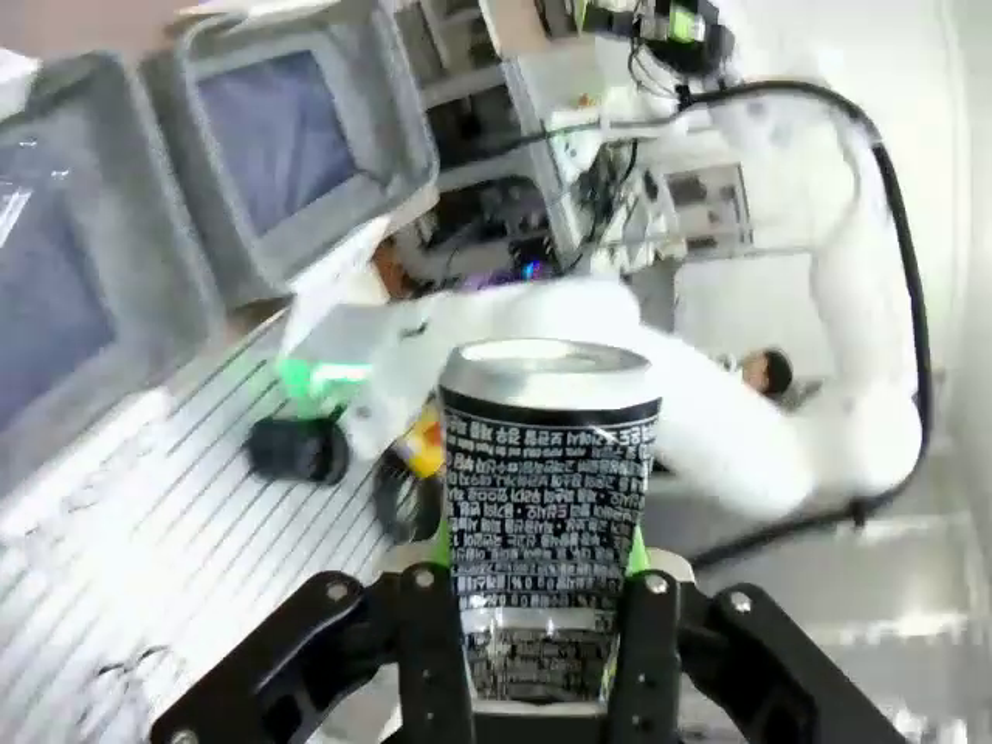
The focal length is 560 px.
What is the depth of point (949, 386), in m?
2.856
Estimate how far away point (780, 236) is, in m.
2.792
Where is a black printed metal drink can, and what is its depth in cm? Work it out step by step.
Pixel: (549, 422)
Edges: (447, 520), (637, 520)
Size in pixels = 637 - 447 = 190 px
Real size ≈ 3.8 cm
Depth = focal length × real size / size in pixels = 560 × 3.8 / 190 = 11.2 cm
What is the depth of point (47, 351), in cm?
29.3
